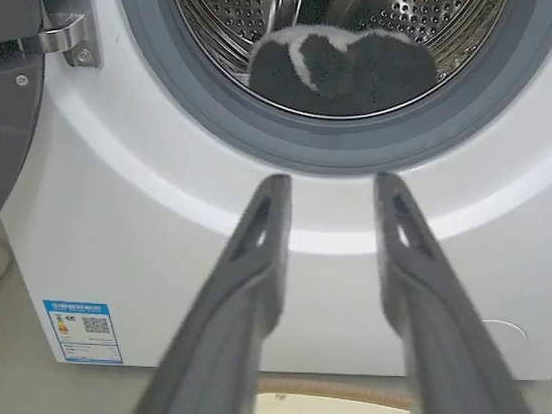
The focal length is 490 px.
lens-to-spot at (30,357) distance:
67.7 cm
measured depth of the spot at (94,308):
56.2 cm
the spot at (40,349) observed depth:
68.6 cm
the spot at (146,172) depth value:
45.9 cm
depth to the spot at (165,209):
46.5 cm
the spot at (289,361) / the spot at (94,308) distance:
22.6 cm
